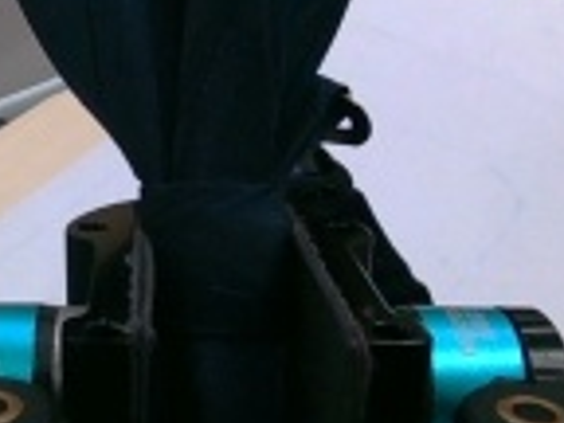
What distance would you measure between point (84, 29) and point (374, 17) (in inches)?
19.77

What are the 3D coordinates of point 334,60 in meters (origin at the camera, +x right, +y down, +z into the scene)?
(0.030, -0.093, 0.542)

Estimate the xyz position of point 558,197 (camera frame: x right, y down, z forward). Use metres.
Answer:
(0.138, -0.006, 0.467)

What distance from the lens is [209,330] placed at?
99mm

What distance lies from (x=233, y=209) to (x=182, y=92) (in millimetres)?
15

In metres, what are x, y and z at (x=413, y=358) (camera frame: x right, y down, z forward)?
(0.012, 0.014, 0.081)

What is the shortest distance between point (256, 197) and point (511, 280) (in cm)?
34.4

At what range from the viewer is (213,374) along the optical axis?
9.8 centimetres

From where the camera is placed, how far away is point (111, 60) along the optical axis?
0.094 metres

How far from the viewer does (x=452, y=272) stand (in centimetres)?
42.7

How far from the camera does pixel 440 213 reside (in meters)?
0.454

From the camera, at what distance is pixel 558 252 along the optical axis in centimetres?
44.0

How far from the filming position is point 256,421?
0.098 meters

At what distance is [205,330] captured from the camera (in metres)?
0.099

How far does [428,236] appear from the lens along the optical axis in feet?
1.450

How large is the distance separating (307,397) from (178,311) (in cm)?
1.8

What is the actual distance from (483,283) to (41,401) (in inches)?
14.54
